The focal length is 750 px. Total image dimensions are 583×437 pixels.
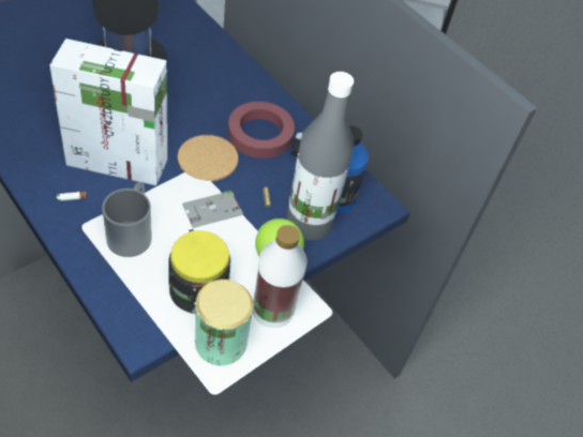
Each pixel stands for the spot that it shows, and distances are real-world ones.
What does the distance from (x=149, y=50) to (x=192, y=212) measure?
34.1cm

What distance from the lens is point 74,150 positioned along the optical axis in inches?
46.56

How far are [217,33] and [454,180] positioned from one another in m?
0.548

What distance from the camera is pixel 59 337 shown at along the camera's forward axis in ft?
6.409

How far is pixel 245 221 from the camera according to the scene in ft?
3.896

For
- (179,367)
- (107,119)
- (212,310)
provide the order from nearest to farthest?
(212,310)
(107,119)
(179,367)

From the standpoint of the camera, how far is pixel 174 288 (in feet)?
3.415

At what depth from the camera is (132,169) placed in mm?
1192

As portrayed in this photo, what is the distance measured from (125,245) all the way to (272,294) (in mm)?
243

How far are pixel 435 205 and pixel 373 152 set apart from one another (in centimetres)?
19.0

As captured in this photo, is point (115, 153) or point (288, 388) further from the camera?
point (288, 388)

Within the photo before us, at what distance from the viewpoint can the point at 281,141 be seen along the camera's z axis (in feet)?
4.178

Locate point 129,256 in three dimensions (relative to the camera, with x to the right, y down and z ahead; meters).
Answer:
(-0.243, 0.057, 1.116)

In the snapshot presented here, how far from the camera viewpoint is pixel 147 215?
1072 mm

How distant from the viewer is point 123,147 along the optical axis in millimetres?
1154

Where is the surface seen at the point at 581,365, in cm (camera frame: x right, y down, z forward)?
(80.0, 40.7, 209.8)

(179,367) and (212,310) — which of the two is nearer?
(212,310)

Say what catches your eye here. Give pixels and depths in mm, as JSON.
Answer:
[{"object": "bottle", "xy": [279, 279], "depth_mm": 975}, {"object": "box", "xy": [111, 110], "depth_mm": 1097}]
